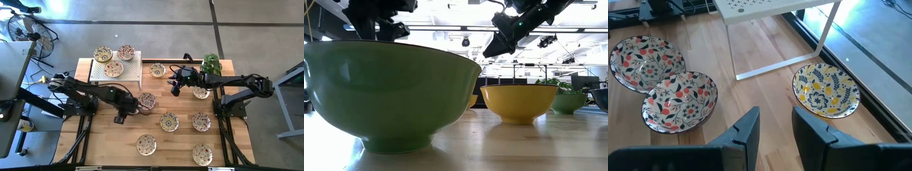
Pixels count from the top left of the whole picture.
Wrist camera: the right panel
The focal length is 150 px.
tcp to the yellow bowl located at x=826, y=90 along the approach axis, how far
Use mm. No need to be exact. 203 millimetres
Say whether the arm needs to shift left or right to align with the yellow bowl located at x=826, y=90. right
